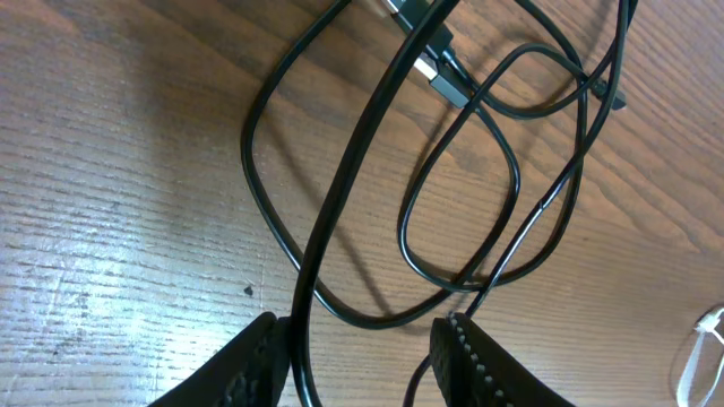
Input: Given the point at (57, 248) and the point at (561, 189), return the one farther from the camera.
Output: point at (561, 189)
Input: What's the 3D distance the point at (14, 178) to the point at (425, 372) in centimeters? Number only.
Output: 20.8
Input: which is deeper the point at (425, 372) or the point at (368, 24)
Output: point at (425, 372)
Input: How far would I have to move to get from the point at (267, 79) to the point at (368, 24) in a straight line in centimeters? Number only.
Output: 4.9
Input: is the point at (267, 79) further away than 30 cm from cam
Output: no
